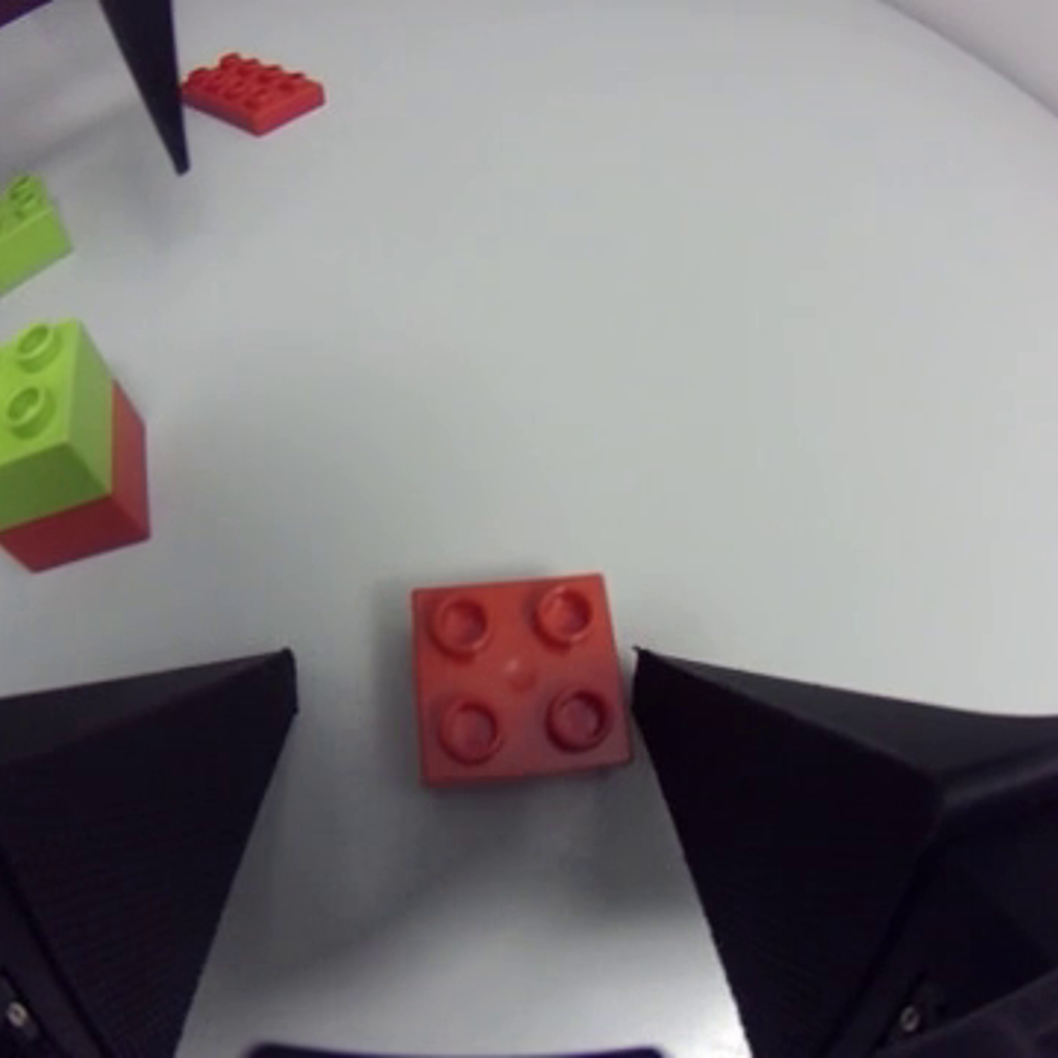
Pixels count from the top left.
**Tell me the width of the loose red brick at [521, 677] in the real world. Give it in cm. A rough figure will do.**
around 3 centimeters

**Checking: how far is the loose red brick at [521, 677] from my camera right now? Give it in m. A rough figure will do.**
around 0.10 meters

